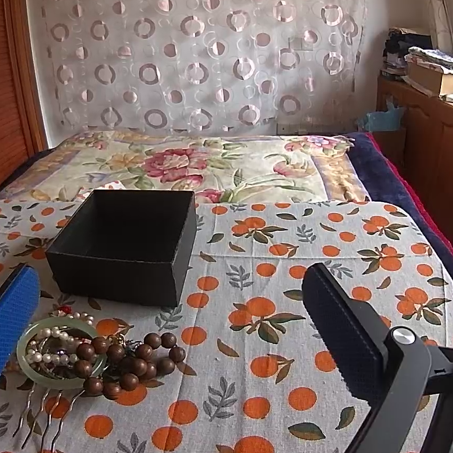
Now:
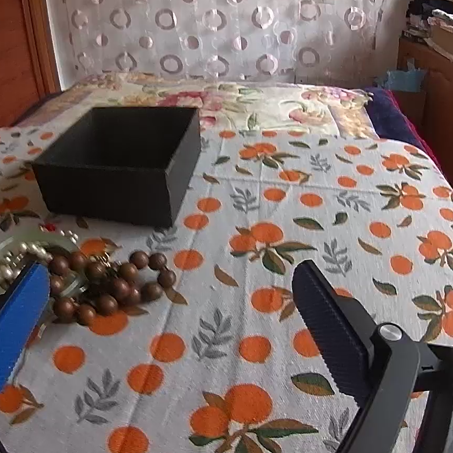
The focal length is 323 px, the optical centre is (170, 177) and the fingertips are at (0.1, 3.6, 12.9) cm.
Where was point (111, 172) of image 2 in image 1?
[121, 264]
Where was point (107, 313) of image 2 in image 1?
[130, 388]
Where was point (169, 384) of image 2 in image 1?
[187, 441]
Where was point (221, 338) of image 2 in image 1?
[227, 401]
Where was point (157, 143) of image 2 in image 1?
[158, 230]
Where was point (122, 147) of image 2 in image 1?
[123, 228]
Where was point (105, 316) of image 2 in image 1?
[128, 390]
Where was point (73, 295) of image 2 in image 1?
[98, 374]
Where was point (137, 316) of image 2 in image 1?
[155, 387]
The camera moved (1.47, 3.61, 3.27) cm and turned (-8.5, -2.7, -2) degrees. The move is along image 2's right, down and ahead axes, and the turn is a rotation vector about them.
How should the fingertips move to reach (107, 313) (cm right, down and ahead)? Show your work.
In image 1: (130, 388)
Lens distortion: too large to triangulate
Depth by eye: about 18.6 cm
Right of the camera: about -4.0 cm
Down from the camera: about 8.5 cm
From the fingertips = (right, down, depth) - fingertips = (-4.0, 8.5, 18.6) - (0.1, 3.6, 12.9) = (-4.1, 4.9, 5.7) cm
Between the fingers? no
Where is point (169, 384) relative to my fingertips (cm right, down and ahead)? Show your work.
In image 1: (187, 441)
Lens distortion: too large to triangulate
Depth by eye: about 15.6 cm
Right of the camera: about -0.1 cm
Down from the camera: about 11.7 cm
From the fingertips = (right, down, depth) - fingertips = (-0.1, 11.7, 15.6) - (0.1, 3.6, 12.9) = (-0.2, 8.1, 2.7) cm
Between the fingers? no
